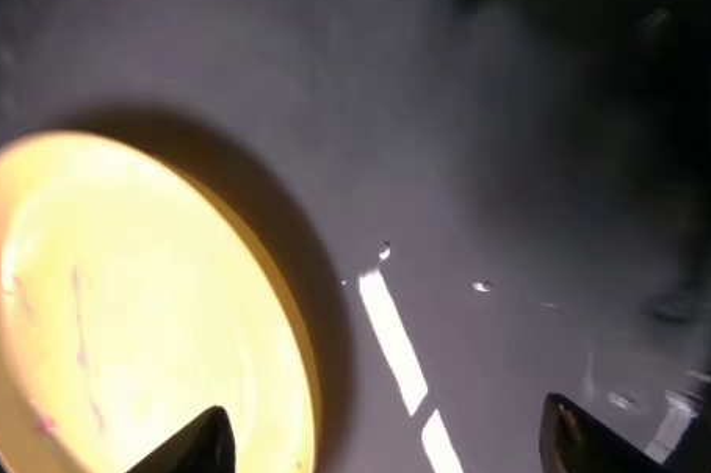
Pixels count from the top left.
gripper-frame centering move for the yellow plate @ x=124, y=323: 4 inches to the left, then 2 inches down.
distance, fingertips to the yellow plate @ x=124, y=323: 6 inches.
